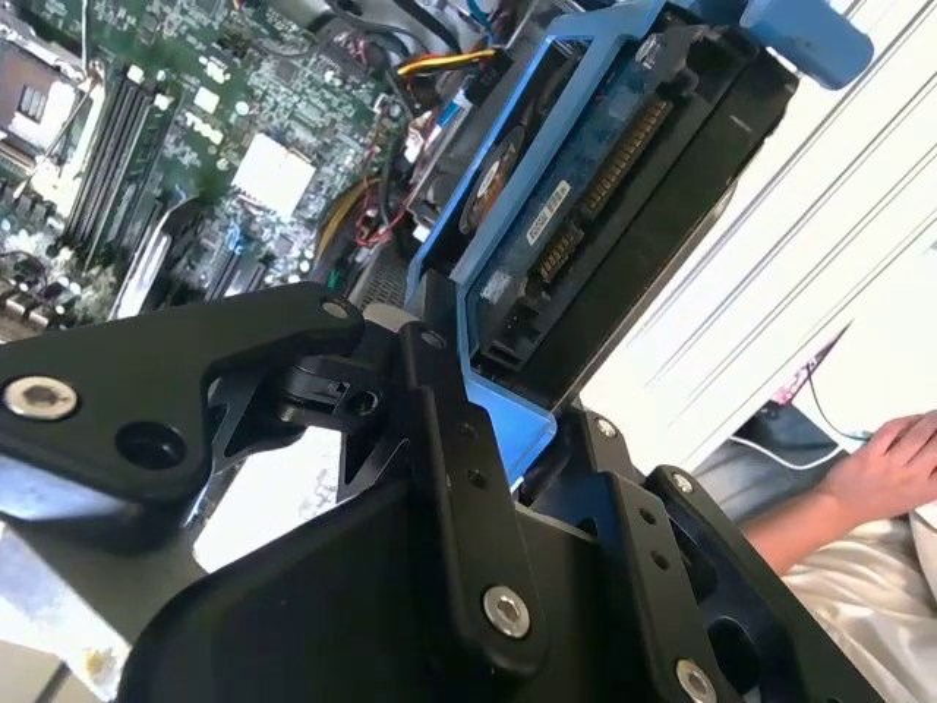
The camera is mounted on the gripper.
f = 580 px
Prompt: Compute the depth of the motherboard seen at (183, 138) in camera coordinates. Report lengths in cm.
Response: Roughly 39.7 cm

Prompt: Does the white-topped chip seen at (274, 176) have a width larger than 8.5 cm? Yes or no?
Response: No

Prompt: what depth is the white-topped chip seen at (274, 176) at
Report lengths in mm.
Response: Roughly 401 mm

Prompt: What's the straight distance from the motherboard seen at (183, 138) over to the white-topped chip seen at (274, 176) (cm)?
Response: Roughly 6.7 cm

